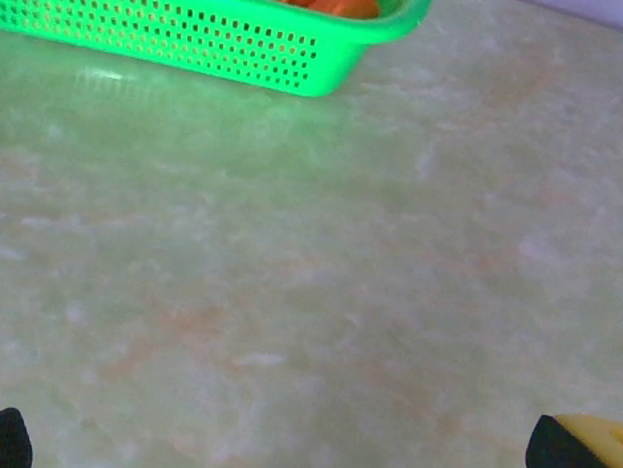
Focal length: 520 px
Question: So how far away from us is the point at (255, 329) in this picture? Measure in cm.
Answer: 30.5 cm

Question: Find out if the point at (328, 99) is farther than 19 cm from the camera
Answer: yes

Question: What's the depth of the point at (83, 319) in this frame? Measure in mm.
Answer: 282 mm

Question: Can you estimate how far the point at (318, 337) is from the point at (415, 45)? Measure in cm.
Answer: 29.4 cm

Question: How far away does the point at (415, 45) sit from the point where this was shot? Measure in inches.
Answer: 18.7 in

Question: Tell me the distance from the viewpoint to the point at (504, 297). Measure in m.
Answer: 0.362 m

